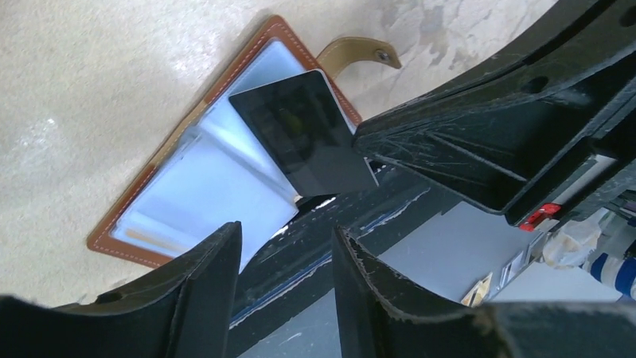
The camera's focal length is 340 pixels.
Will a move to the left bring the gripper farther from the brown card holder at (351, 49)? Write 1 for yes and 0 for no. 1
Does steering the gripper right carry it toward the wallet? Write 1 for yes and 0 for no. 0
The wallet is the goal: which vertical direction on screen gets the brown card holder at (351, 49) there? down
